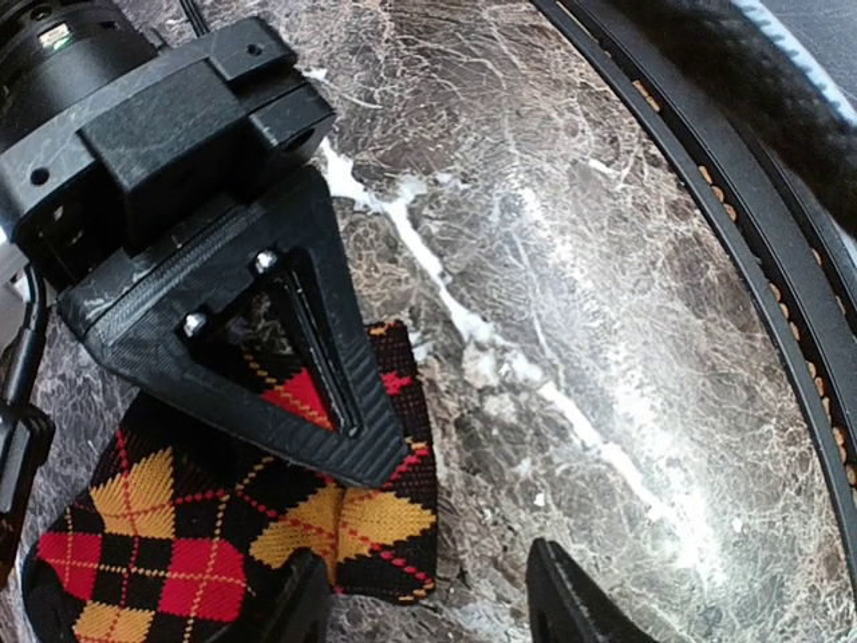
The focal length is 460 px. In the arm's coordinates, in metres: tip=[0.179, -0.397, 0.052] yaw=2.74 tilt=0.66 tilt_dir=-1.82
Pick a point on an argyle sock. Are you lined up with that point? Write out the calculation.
Argyle sock: at (189, 521)
Where the gripper would land if lowered vertically: (438, 543)
Error right in the picture ~ -0.083 m
Error up in the picture ~ -0.001 m
Picture right, in the arm's axes = (cos(yaw), sin(yaw)) = (cos(2.74), sin(2.74)) = (-0.920, 0.391)
Picture up, in the arm's axes = (-sin(yaw), cos(yaw)) = (-0.391, -0.920)
Move = error right * picture right + error up * picture up = -0.083 * (-0.920, 0.391) + (-0.001) * (-0.391, -0.920) = (0.077, -0.032) m
New position = tip + move = (0.179, -0.397) + (0.077, -0.032) = (0.256, -0.429) m
Length of the move = sqrt(0.077**2 + (-0.032)**2) = 0.083 m
Lined up (within 0.02 m)? 0.083 >= 0.02, so no
